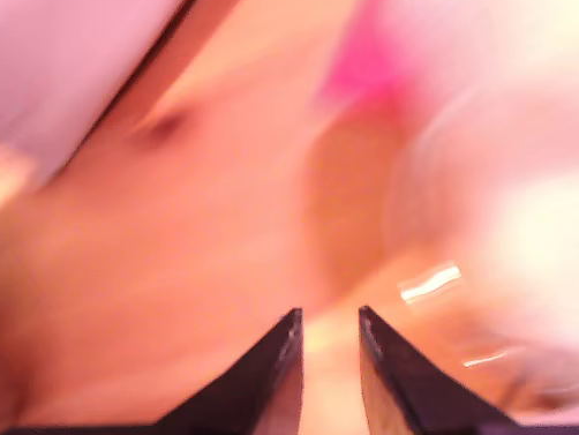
The scene depth at the spot at (145, 343) is 258mm.
The distance between the camera and the spot at (482, 72) comes out to 248mm.
Of the two, the spot at (420, 201) and the spot at (178, 128), the one nearest the camera is the spot at (420, 201).
Along the camera's viewing axis, the spot at (107, 342) is 264mm out.
